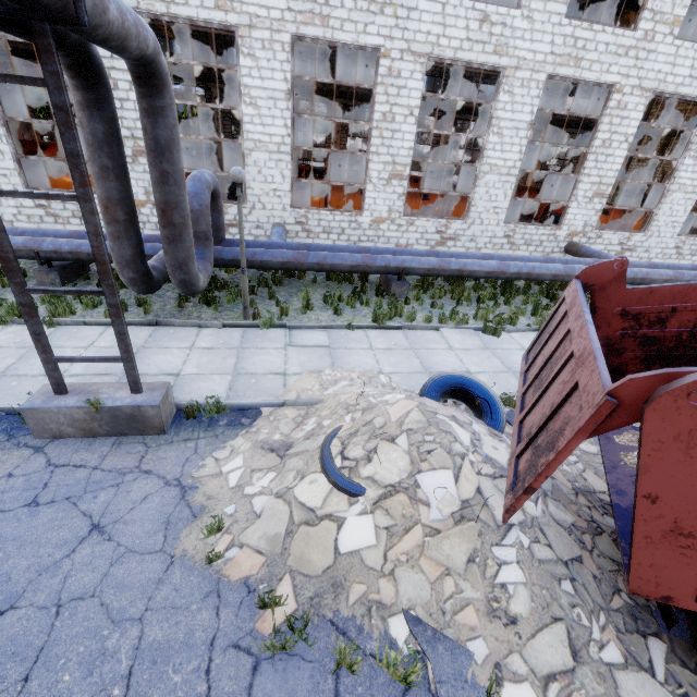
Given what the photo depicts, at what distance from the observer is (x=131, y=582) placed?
3.56 metres

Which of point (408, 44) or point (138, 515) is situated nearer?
point (138, 515)

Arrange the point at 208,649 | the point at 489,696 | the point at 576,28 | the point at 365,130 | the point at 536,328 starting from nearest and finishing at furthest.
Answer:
the point at 489,696, the point at 208,649, the point at 536,328, the point at 576,28, the point at 365,130

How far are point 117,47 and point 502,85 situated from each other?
1294cm

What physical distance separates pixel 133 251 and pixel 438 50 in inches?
466

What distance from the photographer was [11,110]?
24.0 m

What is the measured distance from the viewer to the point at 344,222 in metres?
14.0

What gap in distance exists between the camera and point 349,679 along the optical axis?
307cm

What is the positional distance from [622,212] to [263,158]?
1896 cm

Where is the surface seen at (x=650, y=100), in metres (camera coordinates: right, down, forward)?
(25.80, -21.15, 29.75)

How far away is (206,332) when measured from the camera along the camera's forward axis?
815cm

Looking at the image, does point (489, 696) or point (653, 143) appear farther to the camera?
point (653, 143)

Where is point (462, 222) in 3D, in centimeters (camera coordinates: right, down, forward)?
(480, -530, 1469)

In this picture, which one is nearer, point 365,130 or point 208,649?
point 208,649

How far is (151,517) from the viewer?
4168 mm

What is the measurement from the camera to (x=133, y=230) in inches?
261

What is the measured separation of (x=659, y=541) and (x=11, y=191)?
21.4 ft

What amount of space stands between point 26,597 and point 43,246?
8856mm

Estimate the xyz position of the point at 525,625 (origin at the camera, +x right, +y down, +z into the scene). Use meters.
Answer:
(1.68, 2.63, 3.30)

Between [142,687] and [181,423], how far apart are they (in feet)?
10.7

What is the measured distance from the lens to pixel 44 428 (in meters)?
4.94

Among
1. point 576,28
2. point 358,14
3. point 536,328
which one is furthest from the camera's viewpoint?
point 576,28

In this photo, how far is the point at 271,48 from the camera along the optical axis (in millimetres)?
11000
